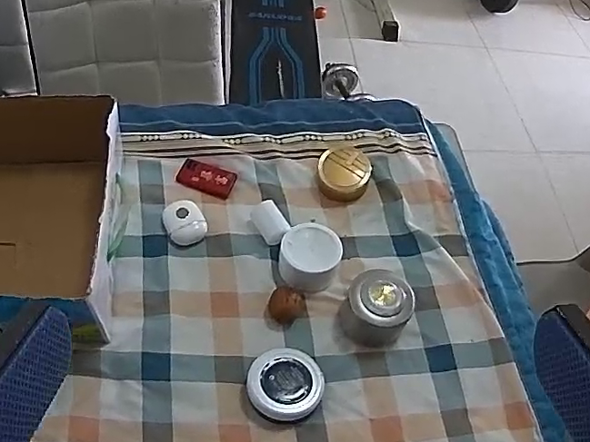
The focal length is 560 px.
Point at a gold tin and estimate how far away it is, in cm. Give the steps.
Position in the image: (344, 173)
Opposite edges: (314, 168), (371, 179)
Size in the image = sqrt((371 - 314)^2 + (179 - 168)^2) = 58 px
True size ≈ 6.0 cm
Depth = focal length * true size / size in the image = 560 * 6.0 / 58 = 57.9 cm
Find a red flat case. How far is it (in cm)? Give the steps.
Position in the image: (206, 179)
Opposite edges: (180, 168), (233, 188)
Size in the image = sqrt((233 - 180)^2 + (188 - 168)^2) = 57 px
True size ≈ 5.7 cm
Depth = focal length * true size / size in the image = 560 * 5.7 / 57 = 56.0 cm
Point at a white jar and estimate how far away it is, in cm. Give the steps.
Position in the image: (311, 255)
Opposite edges: (297, 290), (319, 223)
Size in the image = sqrt((319 - 297)^2 + (290 - 223)^2) = 71 px
True size ≈ 6.6 cm
Depth = focal length * true size / size in the image = 560 * 6.6 / 71 = 52.1 cm
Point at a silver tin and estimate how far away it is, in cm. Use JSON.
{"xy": [376, 305], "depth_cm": 47.6}
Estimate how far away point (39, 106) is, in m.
0.501
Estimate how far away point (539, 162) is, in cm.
175.5
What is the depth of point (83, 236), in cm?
47.8
